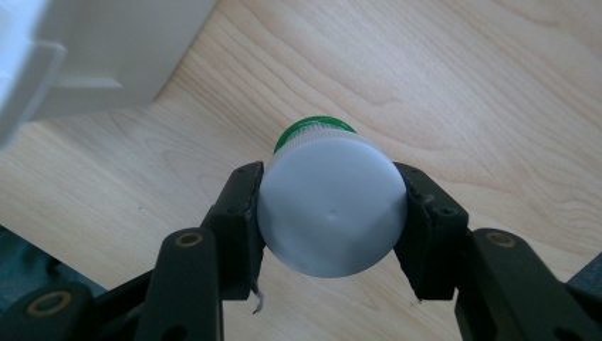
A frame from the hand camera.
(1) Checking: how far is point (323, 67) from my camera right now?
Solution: 20.1 centimetres.
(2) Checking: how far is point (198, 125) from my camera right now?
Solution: 21.3 centimetres.
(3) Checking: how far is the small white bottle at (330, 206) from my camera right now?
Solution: 8.3 centimetres.
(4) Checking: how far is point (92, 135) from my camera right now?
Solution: 21.6 centimetres.
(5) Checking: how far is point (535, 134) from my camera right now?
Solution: 21.0 centimetres.
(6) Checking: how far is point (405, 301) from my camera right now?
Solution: 24.5 centimetres.
